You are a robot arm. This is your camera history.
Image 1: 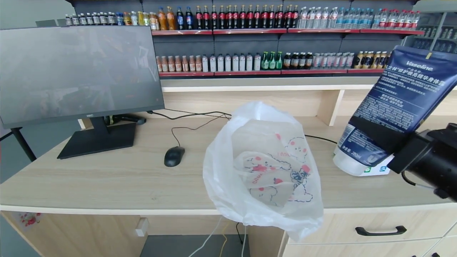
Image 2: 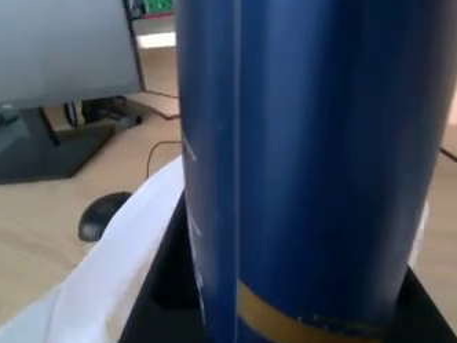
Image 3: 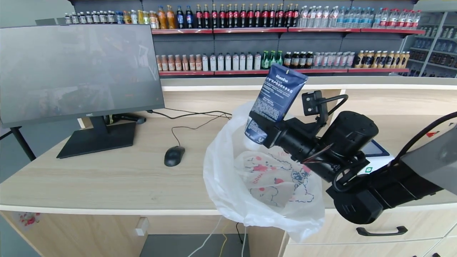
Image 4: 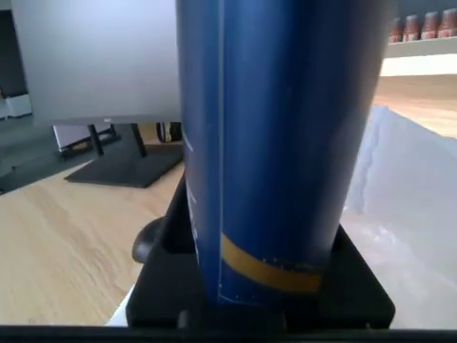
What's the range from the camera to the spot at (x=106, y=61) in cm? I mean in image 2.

Estimated at 65.8 cm.

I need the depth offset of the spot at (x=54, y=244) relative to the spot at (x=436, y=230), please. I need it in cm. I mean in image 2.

The spot at (x=54, y=244) is 14.7 cm farther back.

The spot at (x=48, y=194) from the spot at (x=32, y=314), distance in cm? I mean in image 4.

Somewhere around 33.4 cm.

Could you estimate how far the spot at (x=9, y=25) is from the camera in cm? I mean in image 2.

69.1 cm, roughly.

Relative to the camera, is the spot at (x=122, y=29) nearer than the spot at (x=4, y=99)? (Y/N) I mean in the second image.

Y.

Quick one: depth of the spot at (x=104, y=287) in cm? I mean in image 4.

Maybe 34.6 cm.

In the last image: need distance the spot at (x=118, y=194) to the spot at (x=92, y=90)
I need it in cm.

approx 22.7 cm

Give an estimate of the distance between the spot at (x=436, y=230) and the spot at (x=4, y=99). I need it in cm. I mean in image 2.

About 67.3 cm apart.

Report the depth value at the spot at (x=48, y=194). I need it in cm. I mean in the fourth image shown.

59.9 cm or so.

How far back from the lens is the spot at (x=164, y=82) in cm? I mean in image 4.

It's about 51.3 cm away.

